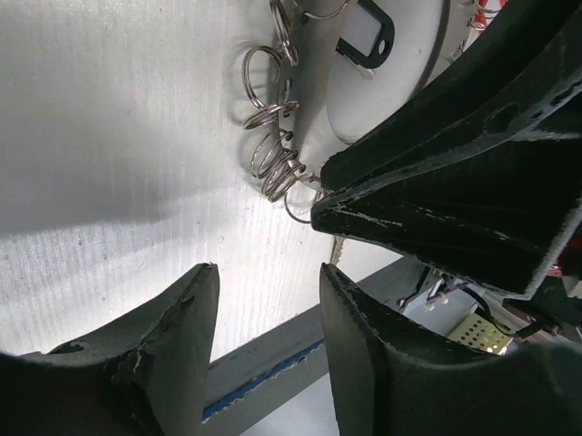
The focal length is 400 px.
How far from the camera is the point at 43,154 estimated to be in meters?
0.12

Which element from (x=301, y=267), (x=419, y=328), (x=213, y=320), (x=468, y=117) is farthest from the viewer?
(x=301, y=267)

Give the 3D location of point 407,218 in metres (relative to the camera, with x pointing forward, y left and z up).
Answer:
(0.150, -0.043, 0.000)

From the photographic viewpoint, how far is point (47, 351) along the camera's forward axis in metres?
0.15

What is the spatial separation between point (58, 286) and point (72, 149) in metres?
0.05

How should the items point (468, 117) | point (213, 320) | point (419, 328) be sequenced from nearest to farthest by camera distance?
point (419, 328) → point (468, 117) → point (213, 320)

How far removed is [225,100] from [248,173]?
39 mm

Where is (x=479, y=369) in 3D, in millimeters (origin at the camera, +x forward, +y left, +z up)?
(43, -20, -16)

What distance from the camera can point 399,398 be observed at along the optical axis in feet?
0.19

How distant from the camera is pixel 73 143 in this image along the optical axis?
0.398 feet

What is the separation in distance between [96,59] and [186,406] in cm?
9.9

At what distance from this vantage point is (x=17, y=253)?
4.95 inches

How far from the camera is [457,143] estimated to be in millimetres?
114

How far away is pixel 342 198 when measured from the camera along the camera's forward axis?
0.499 feet

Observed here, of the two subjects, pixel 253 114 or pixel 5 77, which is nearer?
pixel 5 77

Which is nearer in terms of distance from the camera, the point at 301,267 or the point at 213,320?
the point at 213,320

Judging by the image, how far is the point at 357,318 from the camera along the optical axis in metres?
0.09

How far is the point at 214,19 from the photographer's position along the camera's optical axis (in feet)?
0.44

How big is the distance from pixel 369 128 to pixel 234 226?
0.300 feet

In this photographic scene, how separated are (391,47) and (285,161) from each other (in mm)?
76

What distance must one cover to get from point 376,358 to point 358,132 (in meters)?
0.16

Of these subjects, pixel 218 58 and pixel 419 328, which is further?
pixel 218 58

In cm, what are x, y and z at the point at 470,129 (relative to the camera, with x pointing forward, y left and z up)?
(11.1, -4.9, 2.4)
